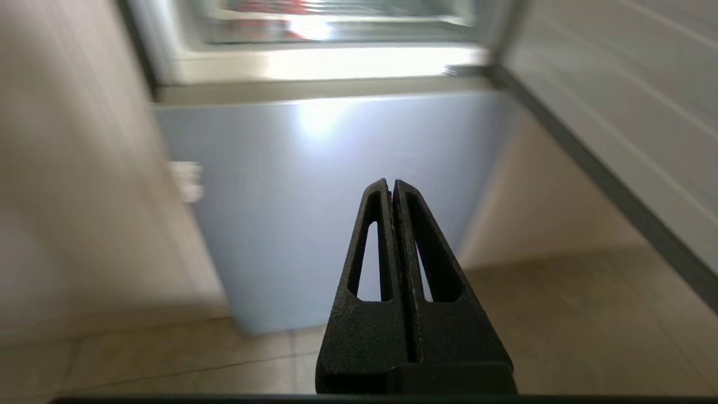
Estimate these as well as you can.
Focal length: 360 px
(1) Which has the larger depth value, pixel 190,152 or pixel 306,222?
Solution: pixel 306,222
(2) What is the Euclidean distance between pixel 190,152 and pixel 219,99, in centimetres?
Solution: 11 centimetres
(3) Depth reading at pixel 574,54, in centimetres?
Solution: 45 centimetres
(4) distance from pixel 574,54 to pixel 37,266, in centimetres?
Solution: 111 centimetres
